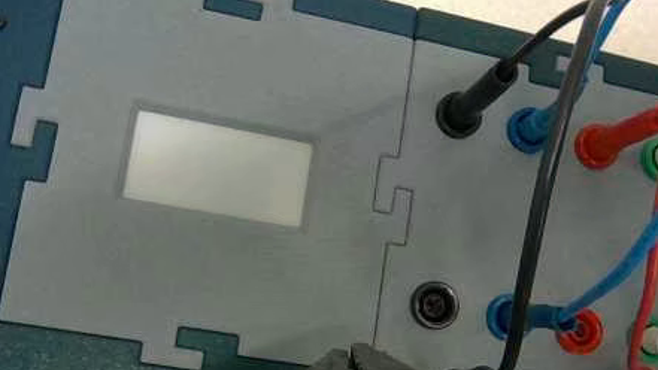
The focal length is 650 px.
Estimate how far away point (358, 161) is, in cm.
18.1
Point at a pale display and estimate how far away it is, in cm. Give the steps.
Location: (218, 166)
Edge pixels: (129, 153), (307, 186)
Size in the image = √((307 - 129)² + (186 - 153)²) = 181 px
True size ≈ 4.8 cm
Distance = focal length · true size / size in the image = 650 · 4.8 / 181 = 17.2 cm
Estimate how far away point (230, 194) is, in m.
0.173
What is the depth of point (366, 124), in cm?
18.2
